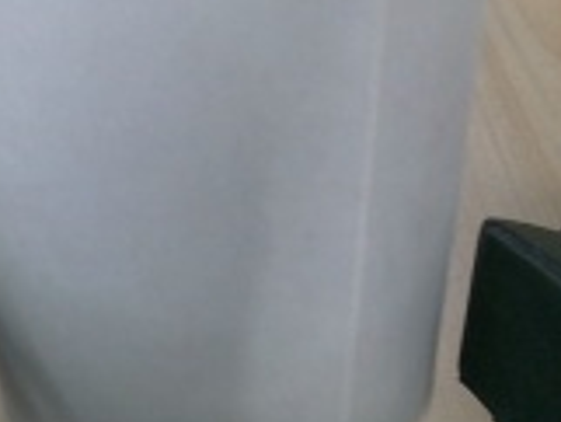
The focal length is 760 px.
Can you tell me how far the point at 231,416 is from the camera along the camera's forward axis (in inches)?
3.87

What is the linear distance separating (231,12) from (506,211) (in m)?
0.174

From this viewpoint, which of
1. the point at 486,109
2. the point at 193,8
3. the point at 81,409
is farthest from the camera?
the point at 486,109

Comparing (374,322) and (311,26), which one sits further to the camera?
(374,322)

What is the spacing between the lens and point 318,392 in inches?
3.96

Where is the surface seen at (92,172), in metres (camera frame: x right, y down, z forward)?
(-0.021, -0.004, 0.082)

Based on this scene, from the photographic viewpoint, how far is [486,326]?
0.097 metres

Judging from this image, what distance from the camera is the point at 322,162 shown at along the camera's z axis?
0.285 ft

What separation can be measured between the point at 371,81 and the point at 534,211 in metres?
0.162

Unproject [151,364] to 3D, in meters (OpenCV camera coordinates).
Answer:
(-0.016, 0.019, 0.094)

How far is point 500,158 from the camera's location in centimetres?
24.2

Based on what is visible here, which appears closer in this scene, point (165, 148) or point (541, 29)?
point (165, 148)

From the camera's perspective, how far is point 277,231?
0.089m

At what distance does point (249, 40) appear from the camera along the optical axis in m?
0.078

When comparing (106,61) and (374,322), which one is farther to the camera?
(374,322)

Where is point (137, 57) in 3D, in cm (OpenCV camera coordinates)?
(-1.5, -1.6, 7.7)

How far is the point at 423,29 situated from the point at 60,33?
39mm

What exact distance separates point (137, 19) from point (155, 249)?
0.087 feet

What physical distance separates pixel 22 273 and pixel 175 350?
0.021m

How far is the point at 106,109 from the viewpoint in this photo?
7.9 centimetres

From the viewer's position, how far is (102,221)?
85 millimetres

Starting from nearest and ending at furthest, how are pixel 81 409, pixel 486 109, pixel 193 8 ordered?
pixel 193 8 → pixel 81 409 → pixel 486 109
